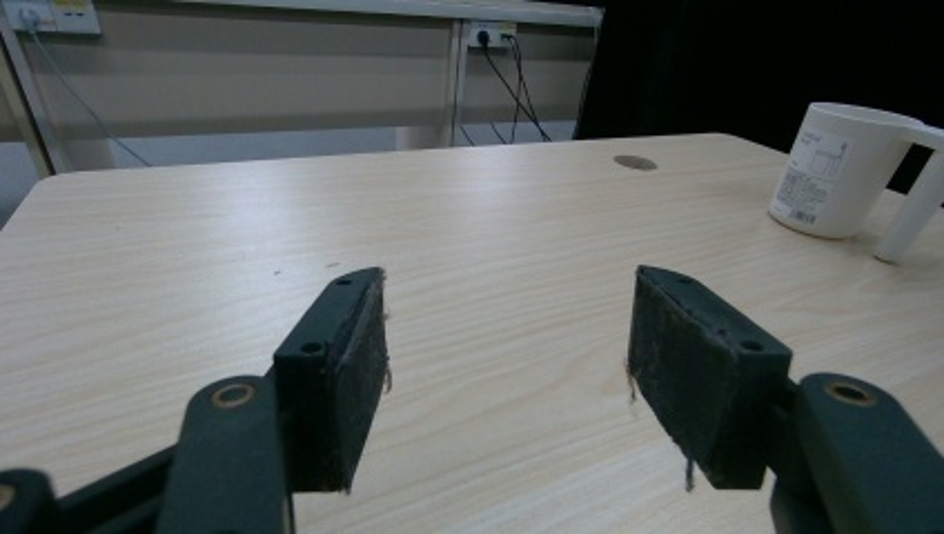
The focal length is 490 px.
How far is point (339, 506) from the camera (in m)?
0.168
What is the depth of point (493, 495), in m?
0.177
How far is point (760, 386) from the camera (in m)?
0.069
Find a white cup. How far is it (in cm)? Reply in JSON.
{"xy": [840, 167], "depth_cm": 37.0}
